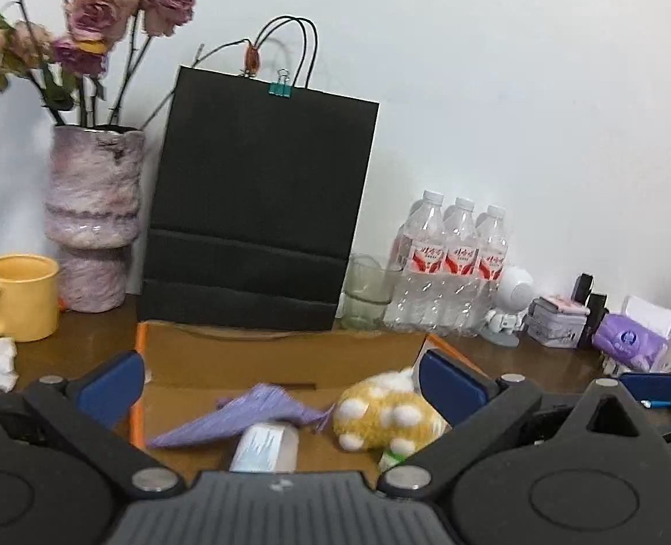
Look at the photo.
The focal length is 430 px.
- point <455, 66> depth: 621 millimeters
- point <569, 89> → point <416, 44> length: 336 millimeters
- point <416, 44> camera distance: 594 millimeters
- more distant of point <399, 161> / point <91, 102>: point <399, 161>
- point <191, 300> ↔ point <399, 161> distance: 373 millimeters
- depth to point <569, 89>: 682 millimeters
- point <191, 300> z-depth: 519 millimeters
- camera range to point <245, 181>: 501 millimeters
